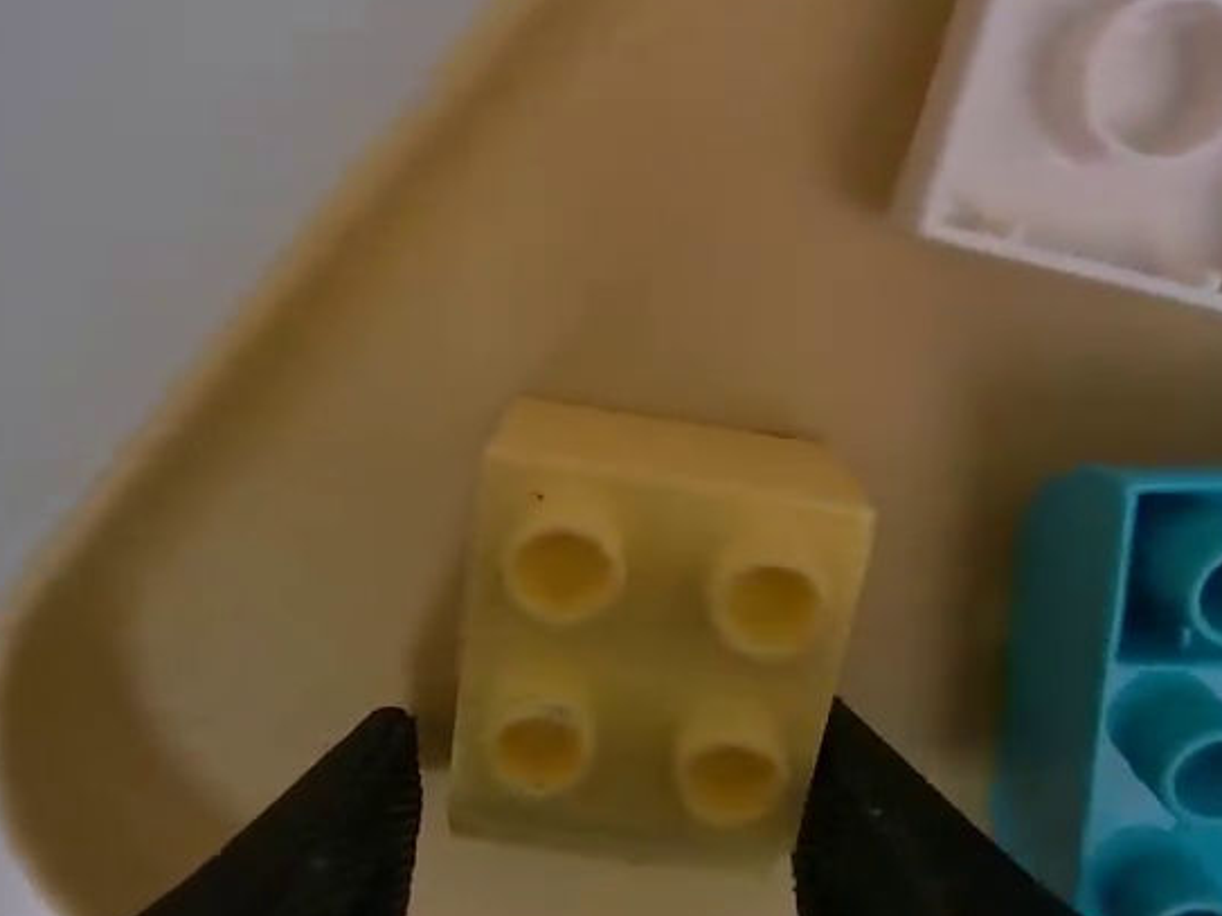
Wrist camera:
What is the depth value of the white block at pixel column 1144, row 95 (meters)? 0.07 meters
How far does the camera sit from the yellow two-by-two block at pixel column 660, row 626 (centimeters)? 7 centimeters
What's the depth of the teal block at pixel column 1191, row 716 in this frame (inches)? 3 inches
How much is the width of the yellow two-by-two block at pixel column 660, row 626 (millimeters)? 32 millimeters
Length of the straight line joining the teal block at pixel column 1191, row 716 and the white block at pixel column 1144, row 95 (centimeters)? 5 centimeters
